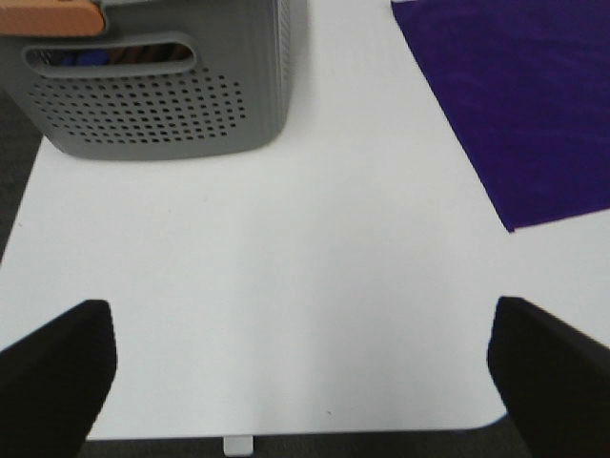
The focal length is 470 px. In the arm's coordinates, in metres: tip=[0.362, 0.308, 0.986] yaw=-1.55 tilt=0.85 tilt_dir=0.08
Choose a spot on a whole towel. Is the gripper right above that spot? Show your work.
Whole towel: pixel (516, 71)
Spot straight below the gripper: (314, 412)
Gap right in the picture ≈ 0.203 m
Gap up in the picture ≈ 0.318 m
Picture right, in the arm's axes = (cos(yaw), sin(yaw)) = (cos(-1.55), sin(-1.55)) = (0.021, -1.000)
Picture up, in the arm's axes = (-sin(yaw), cos(yaw)) = (1.000, 0.021)
Move = gap right × picture right + gap up × picture up = 0.203 × (0.021, -1.000) + 0.318 × (1.000, 0.021) = (0.322, -0.196) m
New position = tip + move = (0.362, 0.308) + (0.322, -0.196) = (0.684, 0.112) m
Length of the move = √(0.322² + (-0.196)²) = 0.377 m
Lined up (within 0.02 m)? 0.377 ≥ 0.02, so no
